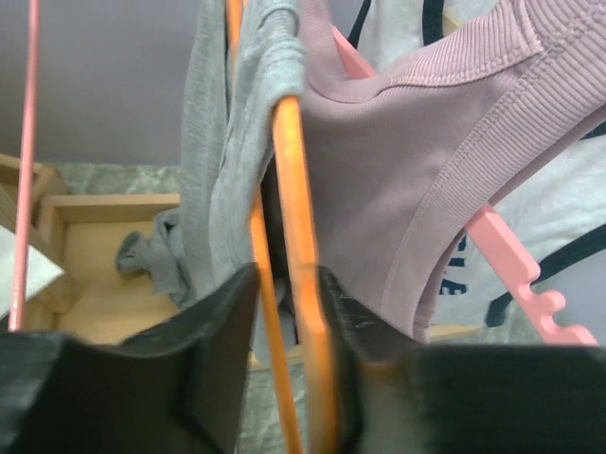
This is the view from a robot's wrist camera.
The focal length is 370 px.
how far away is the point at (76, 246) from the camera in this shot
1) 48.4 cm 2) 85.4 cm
1) 48.4 cm
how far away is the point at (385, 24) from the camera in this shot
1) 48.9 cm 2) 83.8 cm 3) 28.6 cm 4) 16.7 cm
3) 28.6 cm
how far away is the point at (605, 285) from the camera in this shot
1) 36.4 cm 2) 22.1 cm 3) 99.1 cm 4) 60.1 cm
4) 60.1 cm
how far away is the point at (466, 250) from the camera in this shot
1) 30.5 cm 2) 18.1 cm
1) 30.5 cm
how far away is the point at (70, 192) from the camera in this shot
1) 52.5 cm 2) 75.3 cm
1) 52.5 cm
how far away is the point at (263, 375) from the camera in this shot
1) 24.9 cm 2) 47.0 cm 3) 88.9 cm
2) 47.0 cm
